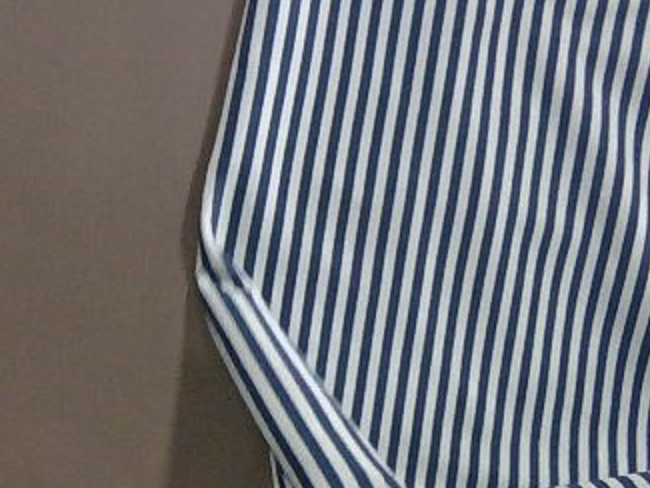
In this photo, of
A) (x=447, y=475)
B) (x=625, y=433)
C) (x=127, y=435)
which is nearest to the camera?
(x=127, y=435)

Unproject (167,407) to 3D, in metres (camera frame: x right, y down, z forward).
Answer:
(-0.046, 0.048, 0.271)

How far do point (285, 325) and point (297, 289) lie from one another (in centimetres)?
1.2

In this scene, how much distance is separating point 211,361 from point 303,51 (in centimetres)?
10.3

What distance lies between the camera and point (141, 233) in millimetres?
278

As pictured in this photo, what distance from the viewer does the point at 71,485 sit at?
10.30 inches

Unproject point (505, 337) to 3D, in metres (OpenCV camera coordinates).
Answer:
(0.061, 0.032, 0.313)

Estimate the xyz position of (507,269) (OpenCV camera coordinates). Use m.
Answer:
(0.062, 0.009, 0.316)

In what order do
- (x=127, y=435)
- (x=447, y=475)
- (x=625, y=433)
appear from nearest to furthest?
(x=127, y=435) < (x=447, y=475) < (x=625, y=433)

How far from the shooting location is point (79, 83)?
281mm

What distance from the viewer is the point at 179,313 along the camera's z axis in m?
0.277

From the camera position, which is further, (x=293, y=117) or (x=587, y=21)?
(x=587, y=21)

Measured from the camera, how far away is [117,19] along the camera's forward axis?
0.287 m

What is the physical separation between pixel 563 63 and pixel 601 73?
16 millimetres

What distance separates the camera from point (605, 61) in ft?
1.101

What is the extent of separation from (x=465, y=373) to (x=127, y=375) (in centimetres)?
11.1

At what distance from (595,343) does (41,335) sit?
7.27 inches

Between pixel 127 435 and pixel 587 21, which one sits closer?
pixel 127 435

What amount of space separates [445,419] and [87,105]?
5.85 inches

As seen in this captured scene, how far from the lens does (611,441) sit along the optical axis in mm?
318

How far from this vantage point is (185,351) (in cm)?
27.5

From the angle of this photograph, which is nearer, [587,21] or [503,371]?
[503,371]

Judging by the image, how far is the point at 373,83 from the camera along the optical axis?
308mm
